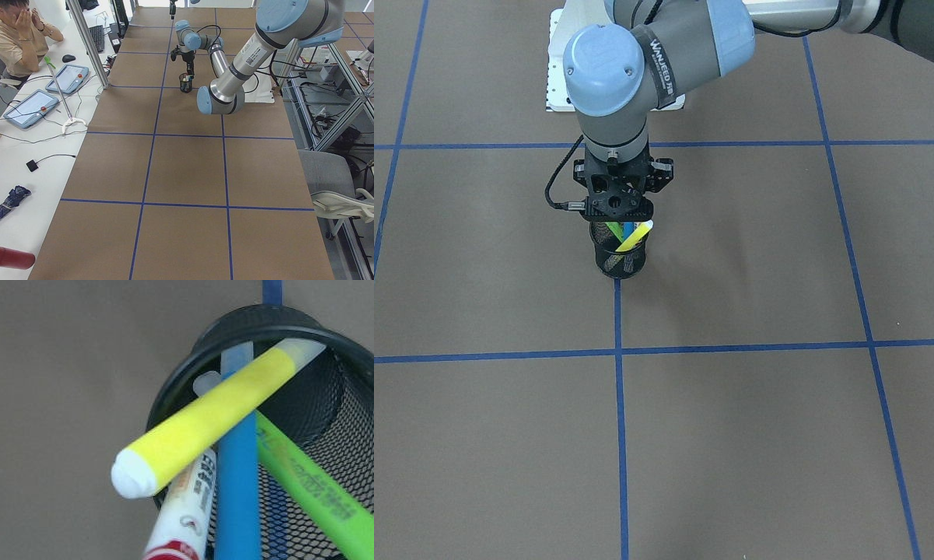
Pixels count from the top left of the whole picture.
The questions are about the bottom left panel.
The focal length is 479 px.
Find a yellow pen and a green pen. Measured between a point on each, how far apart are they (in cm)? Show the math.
Yellow pen: at (209, 420), depth ≈ 15.8 cm
Green pen: at (330, 504), depth ≈ 15.9 cm
Gap in the image plane ≈ 4.9 cm
Depth gap = 15.9 - 15.8 = 0.1 cm
Total distance = √(gap in the image plane² + depth gap²) = √(4.9² + 0.1²) = 4.9 cm
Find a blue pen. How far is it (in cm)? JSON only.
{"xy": [238, 509], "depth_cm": 15.8}
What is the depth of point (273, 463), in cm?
18.3
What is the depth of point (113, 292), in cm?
24.4
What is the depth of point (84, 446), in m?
0.26
